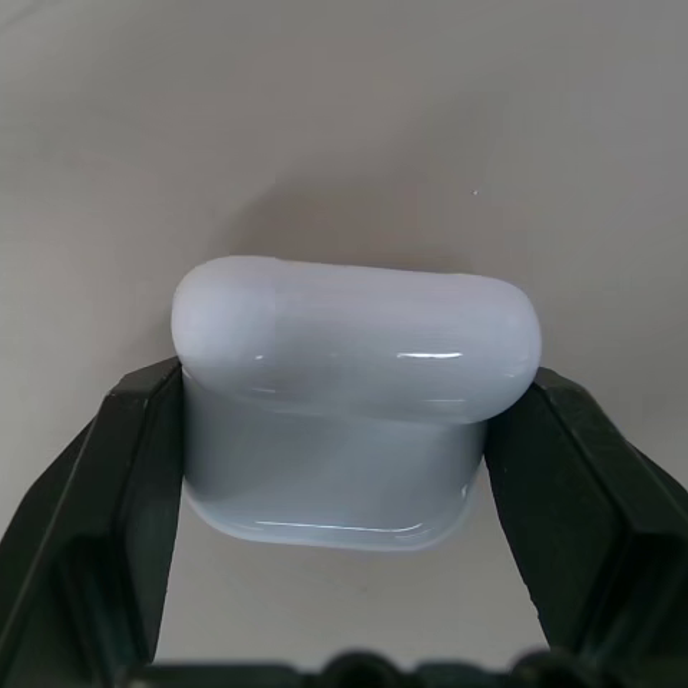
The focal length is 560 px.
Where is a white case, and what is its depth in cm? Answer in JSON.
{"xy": [356, 402], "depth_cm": 8.0}
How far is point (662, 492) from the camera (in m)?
0.064
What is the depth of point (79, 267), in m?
0.094
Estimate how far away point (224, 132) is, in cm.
8.7
